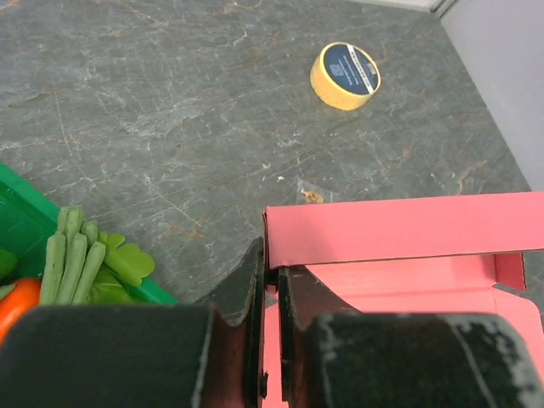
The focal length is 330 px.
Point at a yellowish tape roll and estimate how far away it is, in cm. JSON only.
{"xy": [344, 76], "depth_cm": 49.1}
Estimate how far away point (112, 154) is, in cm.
36.7
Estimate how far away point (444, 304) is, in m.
0.175
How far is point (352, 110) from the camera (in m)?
0.525
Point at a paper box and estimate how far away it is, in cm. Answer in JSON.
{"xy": [435, 254], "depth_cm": 10.4}
